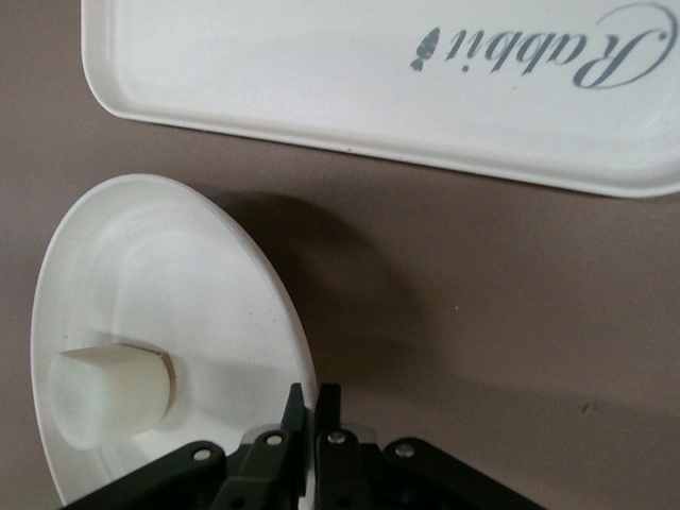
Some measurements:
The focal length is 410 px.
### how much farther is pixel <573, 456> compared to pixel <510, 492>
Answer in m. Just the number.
0.077

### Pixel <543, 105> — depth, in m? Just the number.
0.151

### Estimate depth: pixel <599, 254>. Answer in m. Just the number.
0.154

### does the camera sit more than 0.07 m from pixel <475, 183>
Yes.

